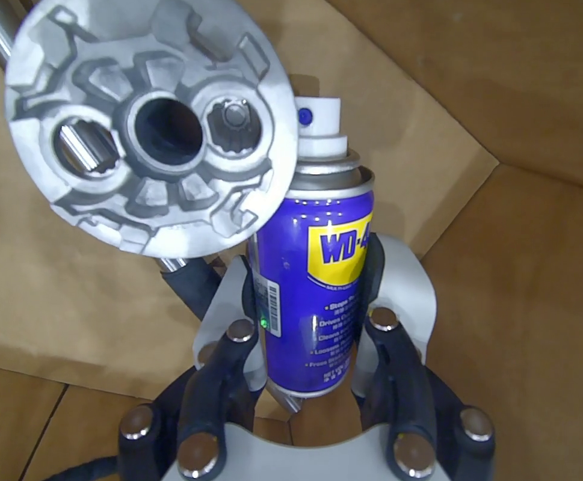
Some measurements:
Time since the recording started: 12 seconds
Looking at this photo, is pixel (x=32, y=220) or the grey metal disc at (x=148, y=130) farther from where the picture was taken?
Pixel (x=32, y=220).
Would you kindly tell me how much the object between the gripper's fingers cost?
I'm sorry, but I can't tell its price from the photo.
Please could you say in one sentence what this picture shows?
The picture shows a gripper around a blue WD-40 spray can, with a round grey metal part at the upper left and a brown surface below.
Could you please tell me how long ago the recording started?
The recording started 12 seconds ago.
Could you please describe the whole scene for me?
A blue spray can with a white nozzle and a yellow WD-40 logo sits between the two fingers of a gripper. To its upper left is a round, silver-grey metal part with a central hole and a hole on either side. Brown, cardboard-like sheets and a brown surface lie beneath them.
